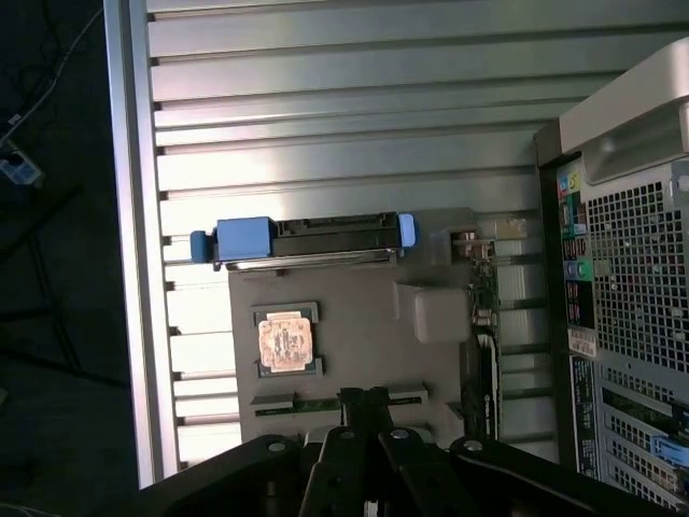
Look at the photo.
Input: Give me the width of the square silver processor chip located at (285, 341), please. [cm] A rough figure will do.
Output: 4 centimetres
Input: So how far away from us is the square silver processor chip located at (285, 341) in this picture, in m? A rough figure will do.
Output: 0.35 metres
